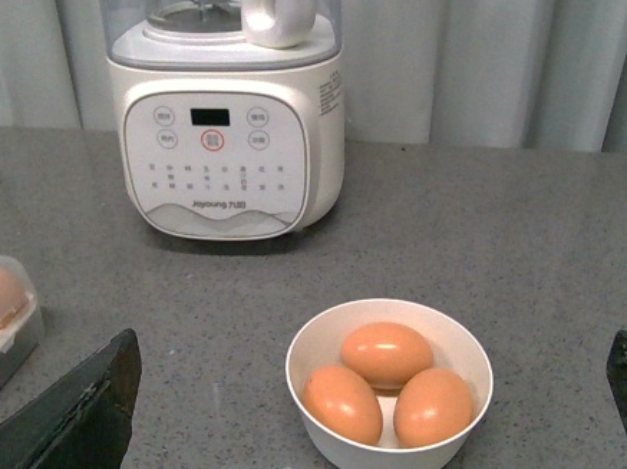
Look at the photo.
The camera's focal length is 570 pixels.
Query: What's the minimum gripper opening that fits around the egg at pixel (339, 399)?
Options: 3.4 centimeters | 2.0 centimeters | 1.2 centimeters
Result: 3.4 centimeters
